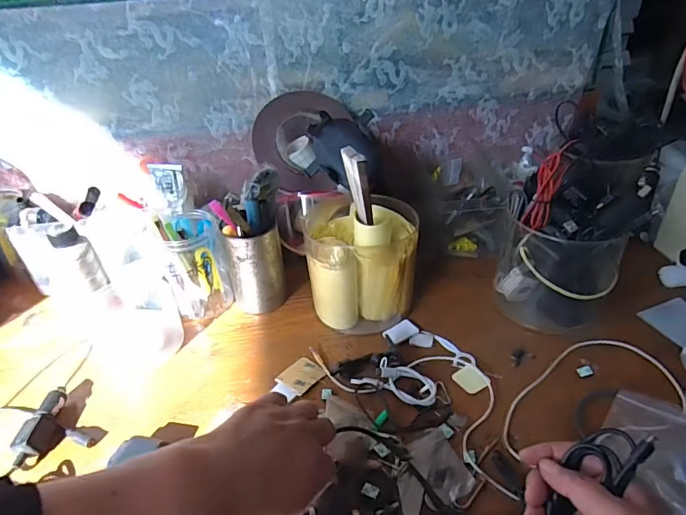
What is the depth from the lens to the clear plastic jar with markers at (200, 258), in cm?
56.6
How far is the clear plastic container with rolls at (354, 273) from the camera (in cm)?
56.6
